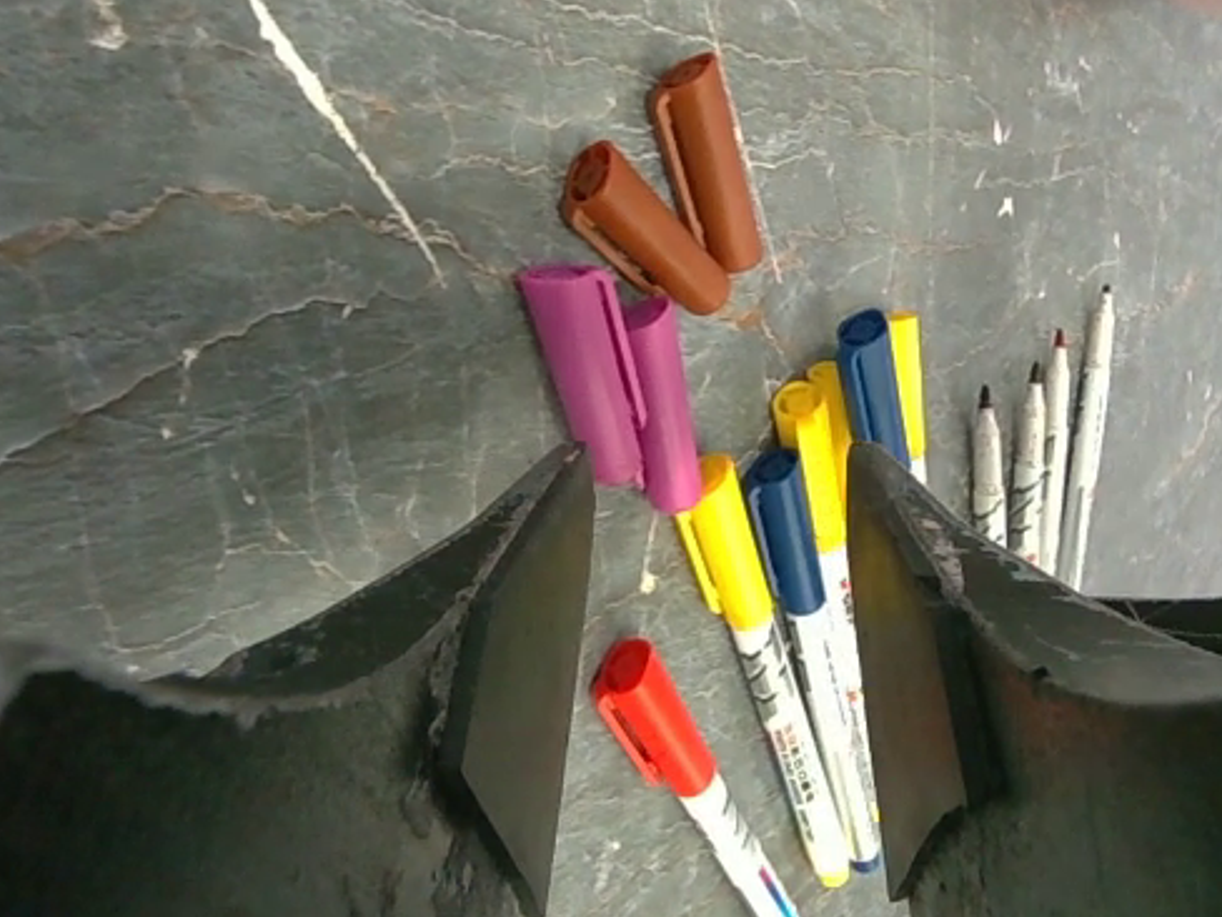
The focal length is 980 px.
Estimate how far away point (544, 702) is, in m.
0.107
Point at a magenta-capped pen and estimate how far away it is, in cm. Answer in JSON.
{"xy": [574, 304], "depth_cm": 15.9}
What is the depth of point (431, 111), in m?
0.147
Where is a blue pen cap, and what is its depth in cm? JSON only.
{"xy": [775, 484], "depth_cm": 21.3}
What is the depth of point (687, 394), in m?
0.186
